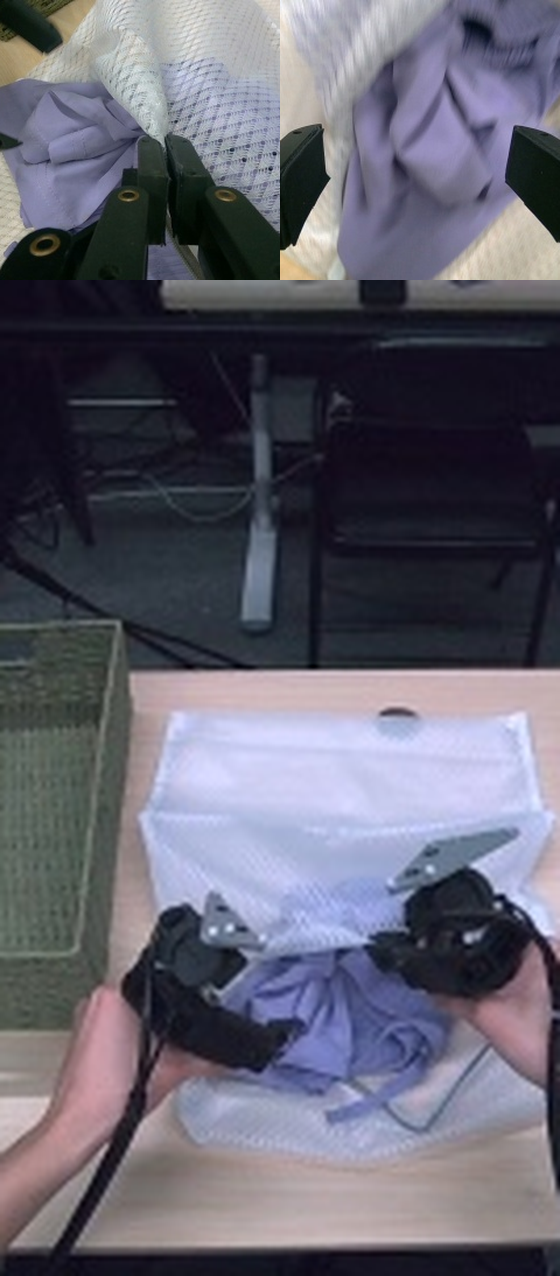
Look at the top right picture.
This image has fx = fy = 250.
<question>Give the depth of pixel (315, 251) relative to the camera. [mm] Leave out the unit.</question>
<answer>138</answer>
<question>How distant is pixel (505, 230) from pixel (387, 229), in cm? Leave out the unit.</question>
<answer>7.9</answer>
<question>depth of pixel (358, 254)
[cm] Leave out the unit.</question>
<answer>11.6</answer>
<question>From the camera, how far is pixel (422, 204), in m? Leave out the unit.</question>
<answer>0.118</answer>
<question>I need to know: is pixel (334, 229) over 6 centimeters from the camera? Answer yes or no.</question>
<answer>Yes</answer>
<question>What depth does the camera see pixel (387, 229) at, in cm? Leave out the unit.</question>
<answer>11.7</answer>
